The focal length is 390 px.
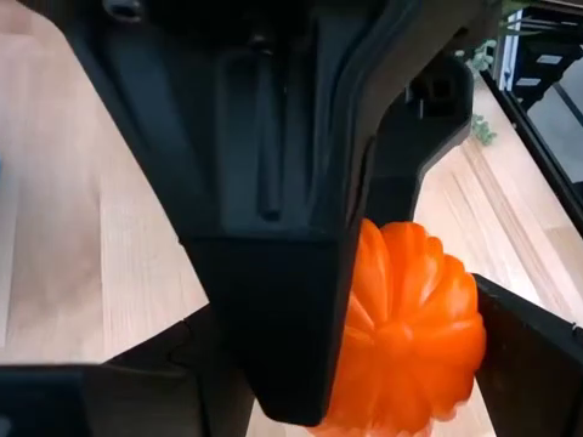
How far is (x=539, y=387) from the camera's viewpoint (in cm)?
6.4

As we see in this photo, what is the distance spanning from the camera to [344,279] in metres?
0.06

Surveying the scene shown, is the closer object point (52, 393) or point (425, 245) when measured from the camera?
point (52, 393)

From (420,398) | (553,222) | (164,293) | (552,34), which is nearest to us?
(420,398)

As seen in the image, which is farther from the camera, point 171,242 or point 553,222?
point 553,222

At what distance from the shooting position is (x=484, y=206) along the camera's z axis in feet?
1.17

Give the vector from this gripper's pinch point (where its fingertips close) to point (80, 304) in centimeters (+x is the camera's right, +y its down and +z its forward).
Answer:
(-14.6, 3.1, 13.9)

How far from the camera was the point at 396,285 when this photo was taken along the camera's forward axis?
7.2 cm

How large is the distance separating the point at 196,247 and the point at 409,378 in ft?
0.15

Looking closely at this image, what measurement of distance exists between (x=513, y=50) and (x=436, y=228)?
274mm

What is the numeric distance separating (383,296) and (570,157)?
2.17m

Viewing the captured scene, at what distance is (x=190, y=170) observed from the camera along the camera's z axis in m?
0.06

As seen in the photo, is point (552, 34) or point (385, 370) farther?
point (552, 34)

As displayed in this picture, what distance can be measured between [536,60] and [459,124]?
57.5cm

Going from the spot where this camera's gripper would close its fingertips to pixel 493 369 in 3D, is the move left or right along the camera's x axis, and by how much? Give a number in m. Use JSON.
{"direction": "right", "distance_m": 0.022}

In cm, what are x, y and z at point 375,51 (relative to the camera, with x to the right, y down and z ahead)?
(1.0, -2.1, 4.8)

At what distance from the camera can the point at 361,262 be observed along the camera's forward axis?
75mm

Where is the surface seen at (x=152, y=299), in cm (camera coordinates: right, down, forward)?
(-8.7, 5.1, 25.6)

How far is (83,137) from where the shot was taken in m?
0.31

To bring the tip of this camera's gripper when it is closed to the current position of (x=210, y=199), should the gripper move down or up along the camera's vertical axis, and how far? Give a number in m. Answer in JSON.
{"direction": "up", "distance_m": 0.023}

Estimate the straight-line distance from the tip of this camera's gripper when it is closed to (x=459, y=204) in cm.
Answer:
27.9

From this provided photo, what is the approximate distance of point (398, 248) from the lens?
0.08 m

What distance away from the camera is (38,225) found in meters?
0.27

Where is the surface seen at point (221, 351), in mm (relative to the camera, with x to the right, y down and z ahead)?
(-12, 22, 68)

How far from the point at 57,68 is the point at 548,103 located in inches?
90.76

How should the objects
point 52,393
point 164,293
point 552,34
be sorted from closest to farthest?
point 52,393 < point 164,293 < point 552,34

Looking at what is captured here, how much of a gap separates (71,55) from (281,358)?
1.210ft
